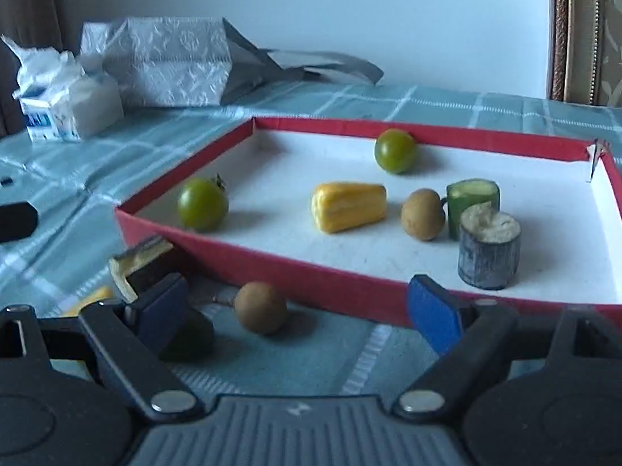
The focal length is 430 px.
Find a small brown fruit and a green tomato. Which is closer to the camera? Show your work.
Small brown fruit: at (422, 214), depth ~ 25.0 cm
Green tomato: at (203, 204), depth ~ 27.9 cm
Comparison: 25.0 < 27.9
Answer: small brown fruit
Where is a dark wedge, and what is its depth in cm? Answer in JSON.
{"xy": [143, 265], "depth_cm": 21.6}
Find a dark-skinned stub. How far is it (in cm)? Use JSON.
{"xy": [489, 245], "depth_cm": 19.7}
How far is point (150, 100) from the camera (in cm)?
57.0
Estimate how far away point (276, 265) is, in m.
0.205
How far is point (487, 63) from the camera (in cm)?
63.0
